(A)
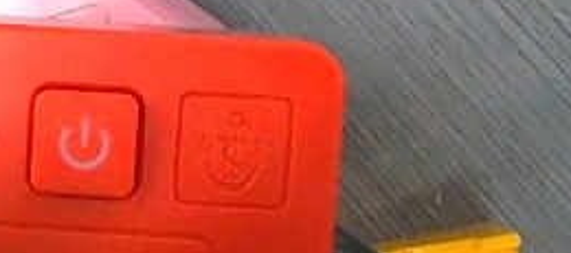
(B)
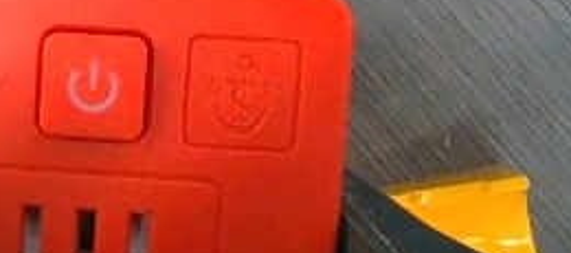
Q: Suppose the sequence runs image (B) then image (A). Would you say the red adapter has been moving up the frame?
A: no
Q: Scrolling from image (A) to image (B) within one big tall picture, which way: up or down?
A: down
